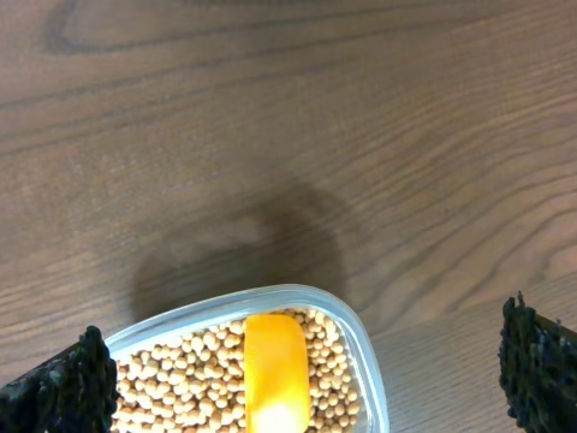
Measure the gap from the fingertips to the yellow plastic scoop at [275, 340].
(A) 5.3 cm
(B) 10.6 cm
B
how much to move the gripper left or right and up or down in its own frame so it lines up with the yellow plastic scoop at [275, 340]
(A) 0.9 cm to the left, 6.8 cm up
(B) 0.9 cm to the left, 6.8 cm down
B
